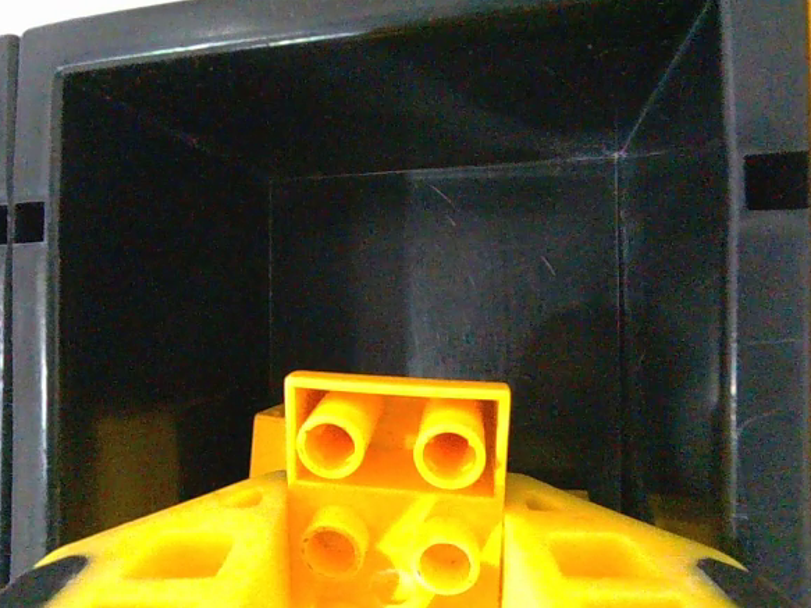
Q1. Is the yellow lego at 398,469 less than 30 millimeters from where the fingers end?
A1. yes

